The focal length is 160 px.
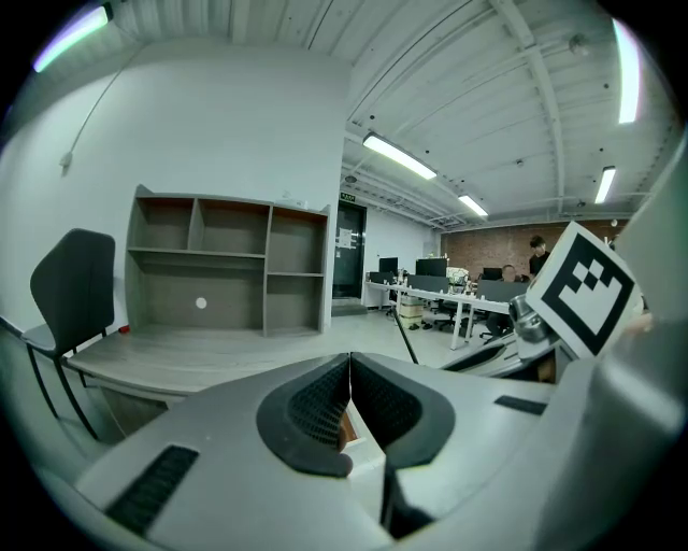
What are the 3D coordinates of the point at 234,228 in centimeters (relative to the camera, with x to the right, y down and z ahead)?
(-50.5, -20.3, 64.4)

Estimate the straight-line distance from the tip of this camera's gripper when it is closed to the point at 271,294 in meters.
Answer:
0.728

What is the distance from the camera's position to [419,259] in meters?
2.671

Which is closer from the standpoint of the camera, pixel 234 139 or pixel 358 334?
pixel 234 139

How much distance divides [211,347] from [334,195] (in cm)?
90.7

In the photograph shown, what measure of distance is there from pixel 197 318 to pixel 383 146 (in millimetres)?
2194

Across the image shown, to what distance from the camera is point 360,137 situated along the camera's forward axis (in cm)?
167.9

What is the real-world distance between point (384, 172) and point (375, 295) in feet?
9.154

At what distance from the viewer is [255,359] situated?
445mm

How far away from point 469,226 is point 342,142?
16.677 feet

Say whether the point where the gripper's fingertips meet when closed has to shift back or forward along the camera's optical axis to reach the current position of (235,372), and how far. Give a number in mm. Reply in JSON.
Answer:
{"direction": "forward", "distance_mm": 252}

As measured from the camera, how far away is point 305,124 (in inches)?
29.05

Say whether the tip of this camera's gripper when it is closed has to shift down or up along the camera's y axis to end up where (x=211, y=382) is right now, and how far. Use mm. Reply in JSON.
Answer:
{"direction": "down", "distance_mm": 223}

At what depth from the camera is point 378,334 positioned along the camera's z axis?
2.535m

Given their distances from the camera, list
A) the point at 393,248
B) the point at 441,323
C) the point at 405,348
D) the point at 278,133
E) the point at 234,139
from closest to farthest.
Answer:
1. the point at 234,139
2. the point at 278,133
3. the point at 405,348
4. the point at 441,323
5. the point at 393,248

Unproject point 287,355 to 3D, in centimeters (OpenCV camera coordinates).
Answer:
(-19.9, 28.2, 50.5)

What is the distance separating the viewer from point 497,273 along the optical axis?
125.69 inches

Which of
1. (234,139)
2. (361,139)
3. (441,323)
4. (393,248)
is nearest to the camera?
(234,139)

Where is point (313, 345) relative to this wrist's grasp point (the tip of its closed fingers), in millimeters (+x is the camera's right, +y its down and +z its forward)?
(-135, 232, 491)

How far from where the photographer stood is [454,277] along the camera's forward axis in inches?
117.05

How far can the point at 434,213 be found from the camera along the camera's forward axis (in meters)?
4.140

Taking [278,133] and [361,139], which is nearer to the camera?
[278,133]

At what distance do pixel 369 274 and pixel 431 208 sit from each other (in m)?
2.332

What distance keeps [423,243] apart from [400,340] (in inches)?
140.67

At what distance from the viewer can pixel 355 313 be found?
358.8 centimetres

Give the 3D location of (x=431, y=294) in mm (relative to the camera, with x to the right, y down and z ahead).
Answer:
(1299, 319, 2293)

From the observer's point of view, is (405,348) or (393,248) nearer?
(405,348)
